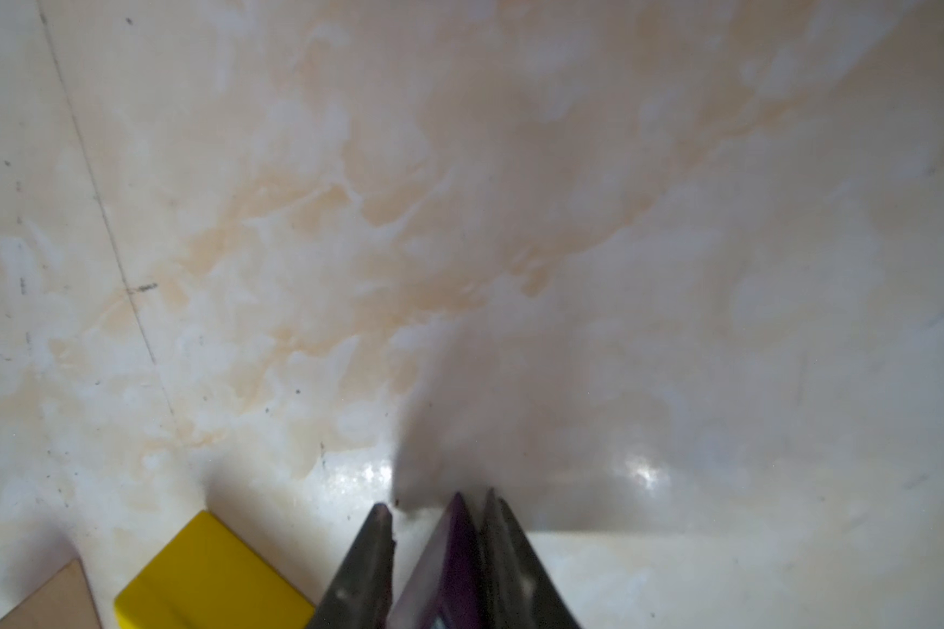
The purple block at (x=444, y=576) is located 1.6 cm from the end effector's fingertips.
